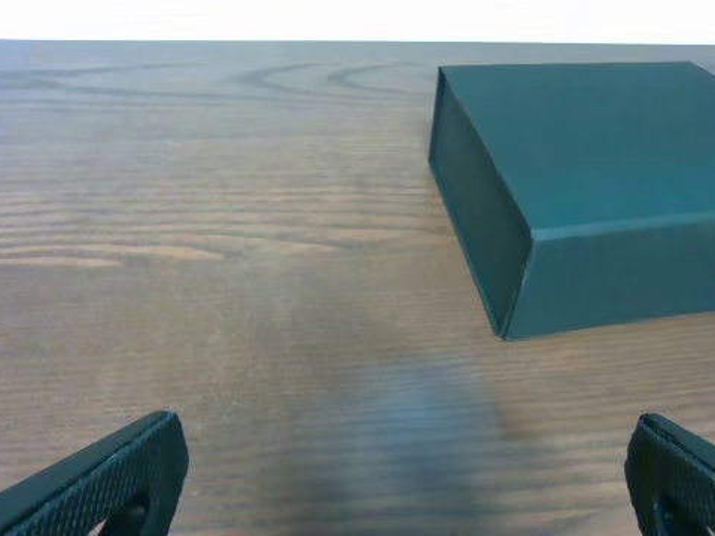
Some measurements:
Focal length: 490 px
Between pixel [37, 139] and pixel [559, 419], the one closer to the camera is pixel [559, 419].
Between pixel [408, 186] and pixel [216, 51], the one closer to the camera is pixel [408, 186].
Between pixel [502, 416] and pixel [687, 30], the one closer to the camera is pixel [502, 416].
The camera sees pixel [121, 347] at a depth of 27.2 cm.
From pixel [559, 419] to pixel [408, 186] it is 20.5 cm.
